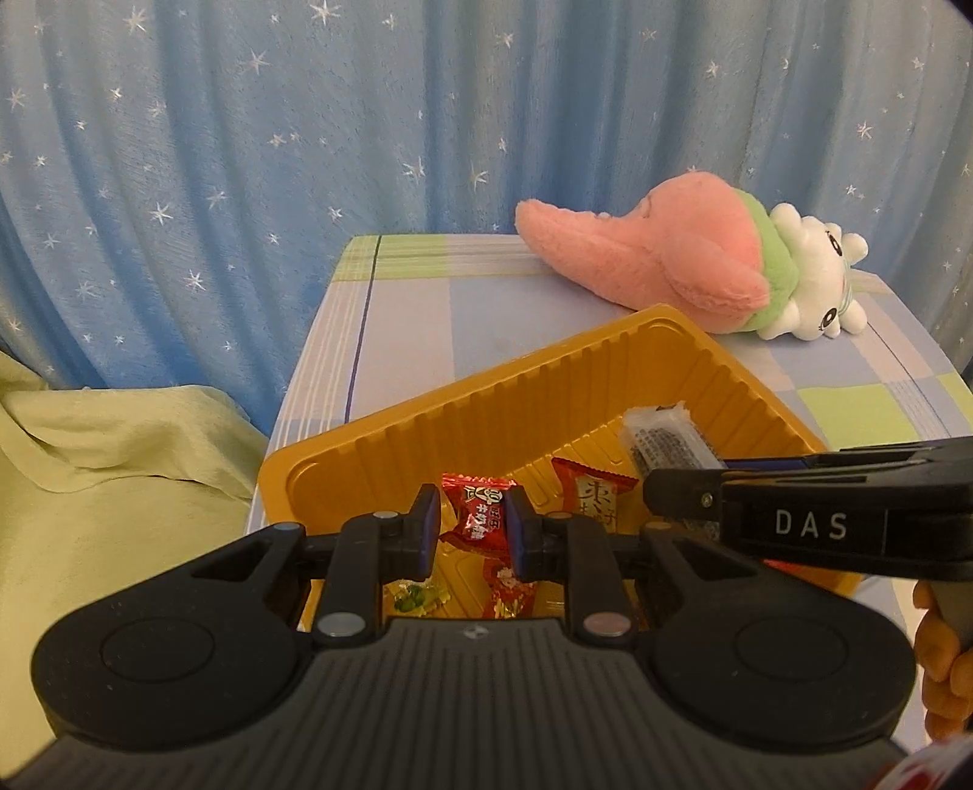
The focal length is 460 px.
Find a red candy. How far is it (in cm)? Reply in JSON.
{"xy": [474, 498], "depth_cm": 15.7}
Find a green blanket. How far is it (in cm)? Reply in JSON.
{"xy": [120, 484], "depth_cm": 61.9}
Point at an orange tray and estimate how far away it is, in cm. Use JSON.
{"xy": [562, 398], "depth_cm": 26.6}
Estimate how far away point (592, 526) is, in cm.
9.5
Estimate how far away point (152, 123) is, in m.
0.364
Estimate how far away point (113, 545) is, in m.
0.540
